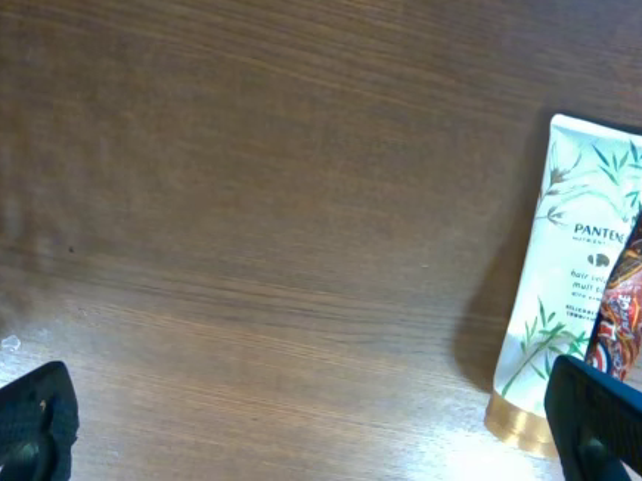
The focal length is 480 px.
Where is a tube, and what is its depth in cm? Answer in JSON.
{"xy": [602, 161], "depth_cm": 29.7}
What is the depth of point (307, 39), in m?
0.30
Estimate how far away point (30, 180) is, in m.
0.32
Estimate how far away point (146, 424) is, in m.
0.36
